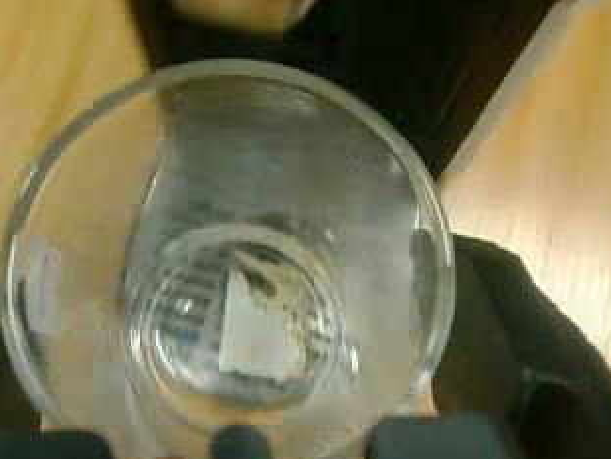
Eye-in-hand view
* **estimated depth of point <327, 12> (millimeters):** 123
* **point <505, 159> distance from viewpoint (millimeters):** 223
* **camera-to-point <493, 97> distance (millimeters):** 139
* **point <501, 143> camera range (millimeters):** 225
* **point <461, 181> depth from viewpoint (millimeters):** 219
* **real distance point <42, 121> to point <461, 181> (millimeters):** 157
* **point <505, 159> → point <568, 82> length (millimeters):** 39
